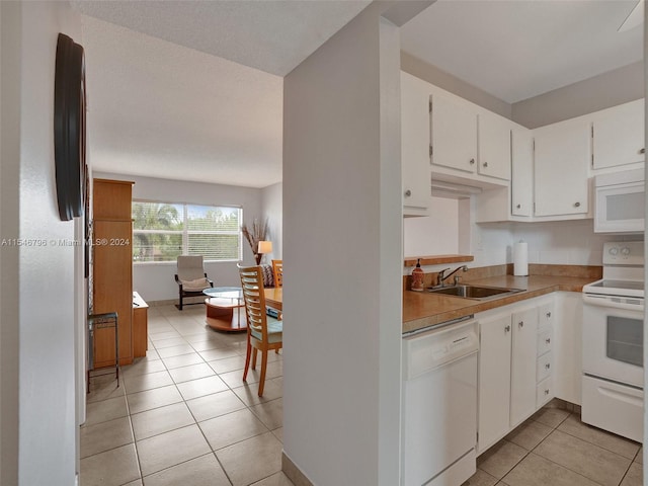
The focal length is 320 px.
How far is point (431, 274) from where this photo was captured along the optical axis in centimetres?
236

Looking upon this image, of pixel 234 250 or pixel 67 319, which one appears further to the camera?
pixel 234 250

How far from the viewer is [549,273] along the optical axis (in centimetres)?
291

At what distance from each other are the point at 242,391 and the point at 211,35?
2525 mm

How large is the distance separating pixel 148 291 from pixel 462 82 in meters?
6.13

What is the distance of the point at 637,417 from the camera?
1.89 meters

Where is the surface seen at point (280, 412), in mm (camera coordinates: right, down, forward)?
(-321, 1265, 2365)

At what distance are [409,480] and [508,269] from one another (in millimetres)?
2373

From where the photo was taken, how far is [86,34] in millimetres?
1887

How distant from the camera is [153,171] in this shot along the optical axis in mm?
5594

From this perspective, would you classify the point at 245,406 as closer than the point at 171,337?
Yes

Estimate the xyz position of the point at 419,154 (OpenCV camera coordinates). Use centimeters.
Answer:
(55, -51, 183)

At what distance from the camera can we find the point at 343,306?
53.2 inches

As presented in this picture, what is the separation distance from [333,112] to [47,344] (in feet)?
4.11

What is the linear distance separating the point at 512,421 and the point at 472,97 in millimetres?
2458

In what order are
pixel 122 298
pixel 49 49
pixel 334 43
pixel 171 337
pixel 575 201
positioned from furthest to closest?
pixel 171 337 → pixel 122 298 → pixel 575 201 → pixel 334 43 → pixel 49 49

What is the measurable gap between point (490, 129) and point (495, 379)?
1.70 meters

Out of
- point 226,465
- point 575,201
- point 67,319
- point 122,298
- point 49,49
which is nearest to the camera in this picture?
point 49,49

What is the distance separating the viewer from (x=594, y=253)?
264 cm

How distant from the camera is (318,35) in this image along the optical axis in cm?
139

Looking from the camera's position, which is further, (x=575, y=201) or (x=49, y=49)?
(x=575, y=201)

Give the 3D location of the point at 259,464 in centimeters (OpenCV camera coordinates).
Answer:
(-37, 126, 181)

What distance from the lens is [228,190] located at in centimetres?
704
